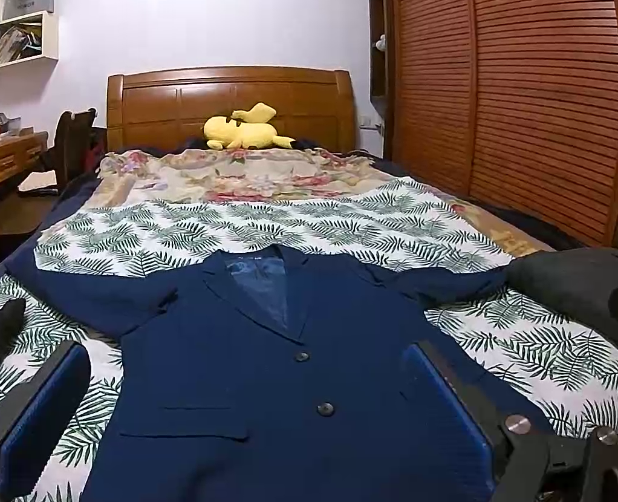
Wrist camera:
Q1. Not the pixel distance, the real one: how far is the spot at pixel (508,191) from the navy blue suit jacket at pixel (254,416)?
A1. 1.14 m.

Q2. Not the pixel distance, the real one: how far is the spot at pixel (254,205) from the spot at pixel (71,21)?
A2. 1.71 m.

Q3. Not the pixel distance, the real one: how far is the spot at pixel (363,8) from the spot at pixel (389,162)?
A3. 1.13 m.

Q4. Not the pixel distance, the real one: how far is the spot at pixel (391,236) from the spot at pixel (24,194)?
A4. 1.56 m.

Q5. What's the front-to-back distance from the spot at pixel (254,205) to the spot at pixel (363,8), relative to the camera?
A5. 0.85 m.

